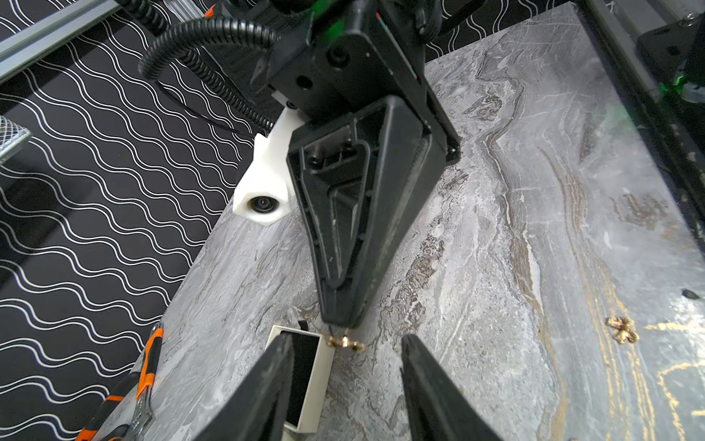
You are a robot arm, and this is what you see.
### i need the depth for pixel [625, 105]
Its depth is about 10.1 in.

### How far does pixel [130, 163] lie from the point of view of this shot?
Roughly 19.5 in from the viewpoint.

### Depth reading at pixel [337, 386]?
Maybe 10.0 in.

### Say the depth of pixel [403, 16].
Close to 3.9 in.

### I'd like the distance from the camera to pixel [82, 275].
Estimated at 17.1 in.

